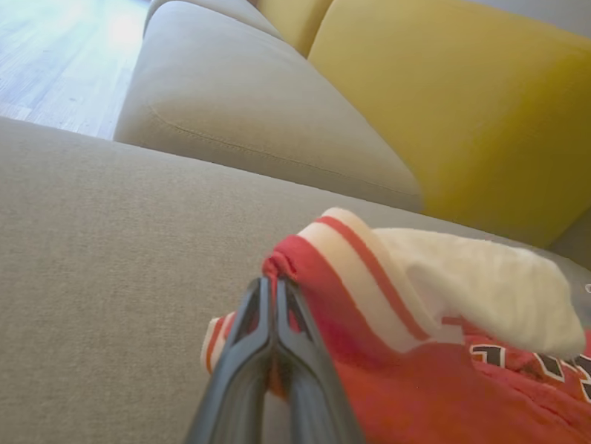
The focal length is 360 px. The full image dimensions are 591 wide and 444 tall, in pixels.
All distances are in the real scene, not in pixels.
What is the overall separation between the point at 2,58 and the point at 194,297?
1547 millimetres

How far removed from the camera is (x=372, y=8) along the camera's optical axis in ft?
3.941

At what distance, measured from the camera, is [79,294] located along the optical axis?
0.184 metres

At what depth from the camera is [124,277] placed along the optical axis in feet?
0.672

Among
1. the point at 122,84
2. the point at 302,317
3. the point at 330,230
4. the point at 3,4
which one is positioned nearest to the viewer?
the point at 302,317

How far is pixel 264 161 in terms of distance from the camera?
57.5cm

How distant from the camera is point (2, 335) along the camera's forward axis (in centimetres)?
15.1

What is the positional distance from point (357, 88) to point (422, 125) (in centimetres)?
36.1

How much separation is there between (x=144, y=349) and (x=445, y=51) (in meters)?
0.913

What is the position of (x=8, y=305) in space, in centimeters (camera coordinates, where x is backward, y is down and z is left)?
(-16.3, 4.0, 14.1)

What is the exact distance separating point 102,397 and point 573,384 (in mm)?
280

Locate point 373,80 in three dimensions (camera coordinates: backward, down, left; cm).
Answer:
(-108.5, -40.1, -21.9)

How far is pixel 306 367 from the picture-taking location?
0.234ft

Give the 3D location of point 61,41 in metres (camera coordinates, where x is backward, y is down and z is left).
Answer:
(-1.572, -0.799, 1.031)

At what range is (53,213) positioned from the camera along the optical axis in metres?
0.226

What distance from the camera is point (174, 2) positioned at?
1280 mm

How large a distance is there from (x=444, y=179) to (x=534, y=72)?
22.9 centimetres

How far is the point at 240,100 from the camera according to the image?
0.638m

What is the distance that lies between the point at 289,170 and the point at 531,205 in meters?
0.500

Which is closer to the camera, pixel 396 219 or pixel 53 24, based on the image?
pixel 396 219

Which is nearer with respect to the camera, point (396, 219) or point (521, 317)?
point (521, 317)

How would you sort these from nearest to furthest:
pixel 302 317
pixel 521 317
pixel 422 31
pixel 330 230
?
pixel 302 317 < pixel 330 230 < pixel 521 317 < pixel 422 31

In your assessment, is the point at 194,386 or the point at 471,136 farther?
the point at 471,136
